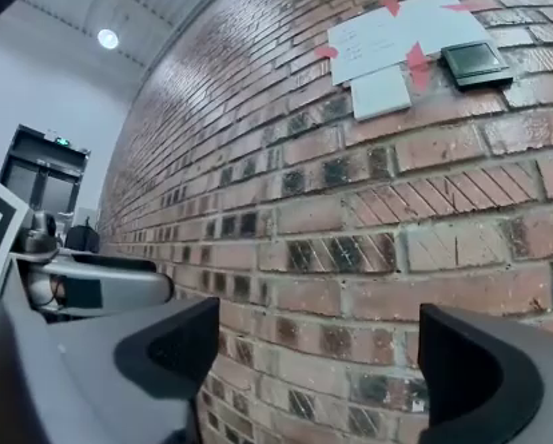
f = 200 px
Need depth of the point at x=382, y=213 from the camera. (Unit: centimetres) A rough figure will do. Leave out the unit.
23
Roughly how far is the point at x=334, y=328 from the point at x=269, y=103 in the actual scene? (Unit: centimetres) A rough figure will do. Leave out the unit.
47
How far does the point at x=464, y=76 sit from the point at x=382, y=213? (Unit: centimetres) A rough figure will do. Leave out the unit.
23
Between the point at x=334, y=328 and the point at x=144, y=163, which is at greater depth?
point at x=144, y=163
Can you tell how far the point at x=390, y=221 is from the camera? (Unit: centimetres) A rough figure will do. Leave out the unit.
22
